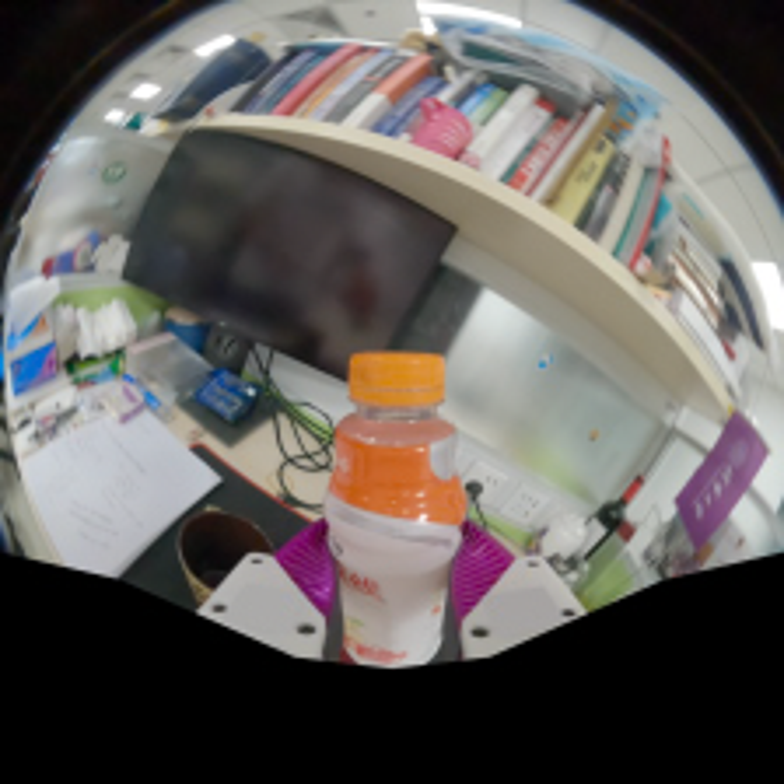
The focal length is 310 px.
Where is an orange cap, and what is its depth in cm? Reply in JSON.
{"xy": [411, 386], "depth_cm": 9.8}
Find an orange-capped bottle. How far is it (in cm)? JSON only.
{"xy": [397, 505], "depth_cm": 9.3}
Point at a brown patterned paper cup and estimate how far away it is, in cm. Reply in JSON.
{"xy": [215, 544], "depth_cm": 23.3}
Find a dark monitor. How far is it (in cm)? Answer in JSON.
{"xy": [313, 260], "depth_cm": 43.8}
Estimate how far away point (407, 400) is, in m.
0.100
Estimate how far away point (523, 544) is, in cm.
58.2
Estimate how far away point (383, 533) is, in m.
0.092
